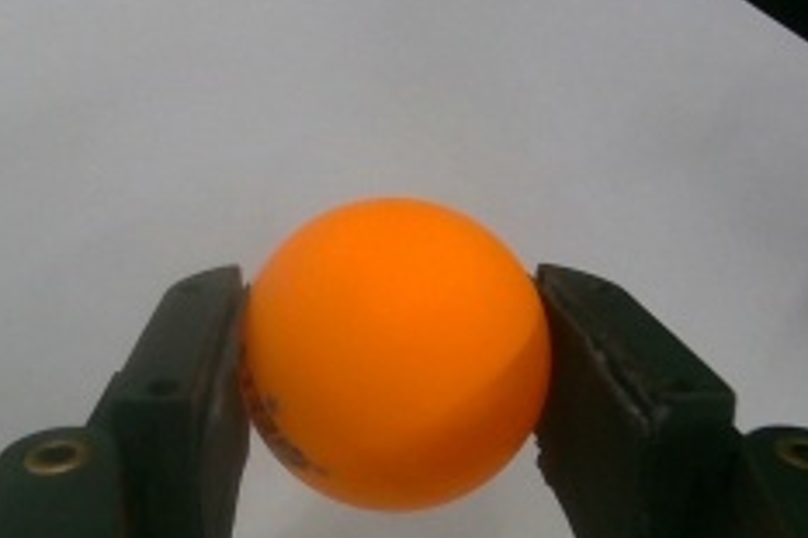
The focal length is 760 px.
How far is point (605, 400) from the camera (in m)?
0.07
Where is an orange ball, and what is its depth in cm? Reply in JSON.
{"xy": [393, 373], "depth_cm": 7.3}
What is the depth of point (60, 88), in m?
0.24
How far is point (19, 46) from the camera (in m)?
0.25
